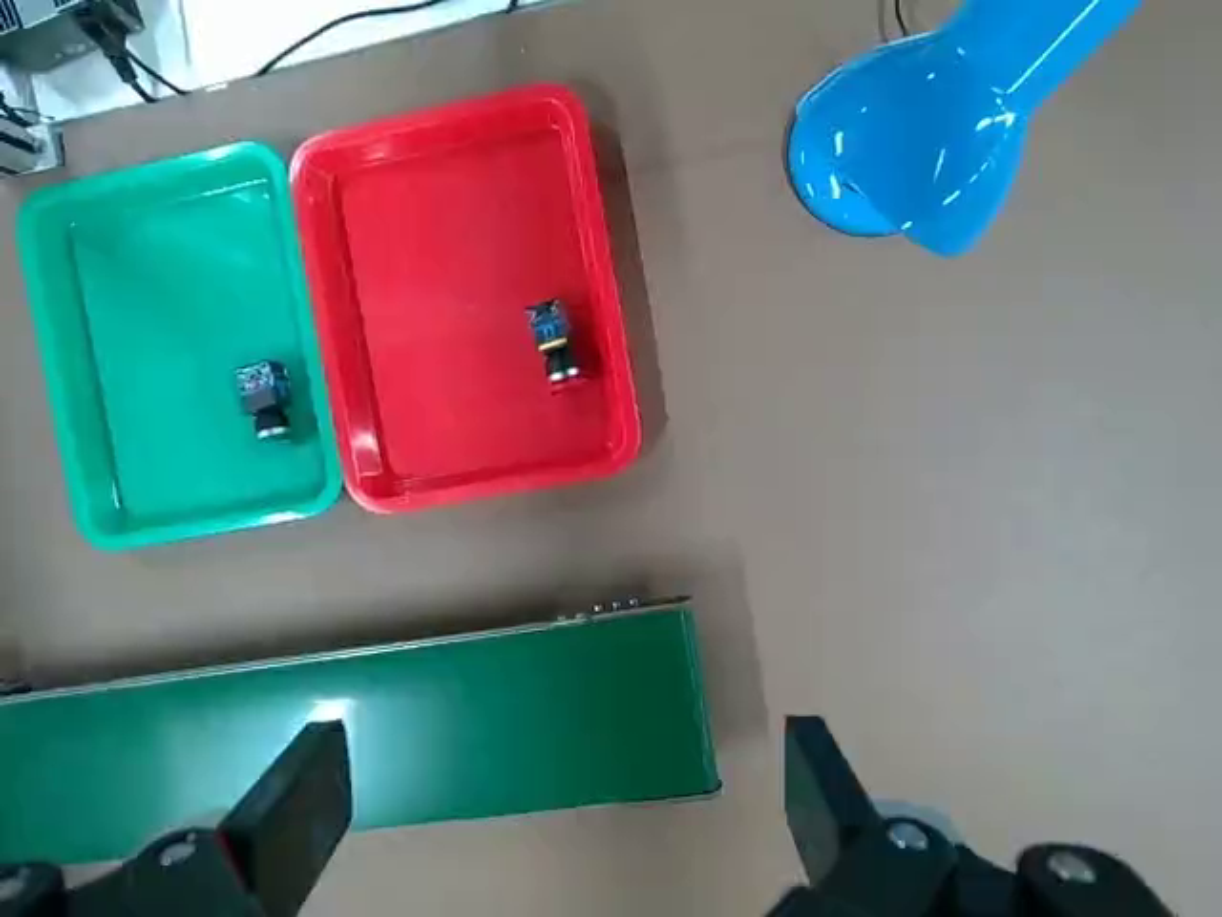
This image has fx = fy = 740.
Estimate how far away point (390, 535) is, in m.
0.678
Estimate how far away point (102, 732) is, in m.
0.650
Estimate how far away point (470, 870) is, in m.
0.688
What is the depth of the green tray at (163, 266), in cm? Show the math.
Real size ≈ 33.2 cm
Edges: (144, 165), (212, 531)
Size in pixels = √((212 - 144)² + (531 - 165)²) = 372 px
Distance = focal length · real size / size in pixels = 740 · 33.2 / 372 = 66.0 cm
